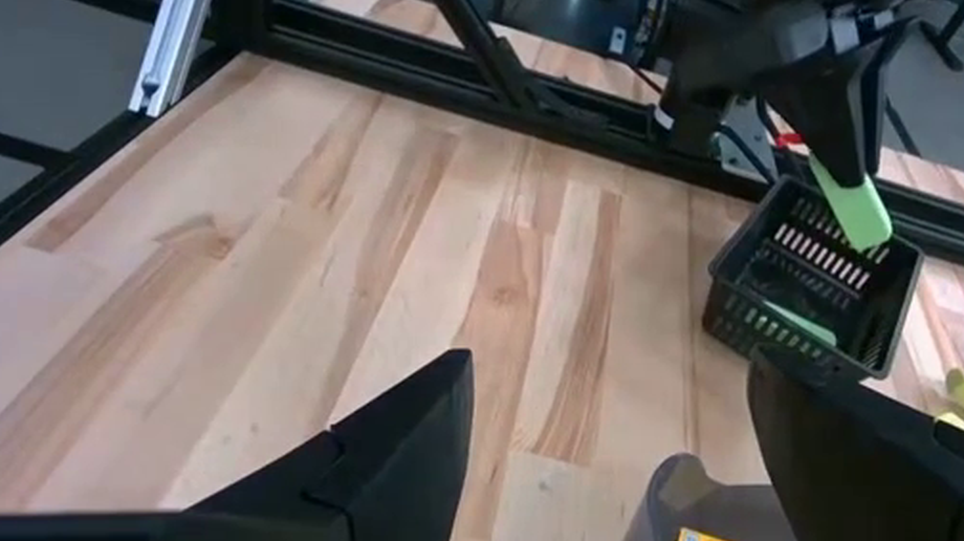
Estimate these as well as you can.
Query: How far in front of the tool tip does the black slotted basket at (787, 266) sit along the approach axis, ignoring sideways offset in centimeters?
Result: The black slotted basket: 34.7 centimetres.
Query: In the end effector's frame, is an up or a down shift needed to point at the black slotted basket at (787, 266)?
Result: Move down.
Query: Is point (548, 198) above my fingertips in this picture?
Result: Yes.
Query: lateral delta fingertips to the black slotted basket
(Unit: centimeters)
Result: It comes to 15.6 centimetres right.
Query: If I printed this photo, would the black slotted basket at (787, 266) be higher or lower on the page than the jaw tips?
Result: In the photo, the black slotted basket at (787, 266) appears higher than the jaw tips.
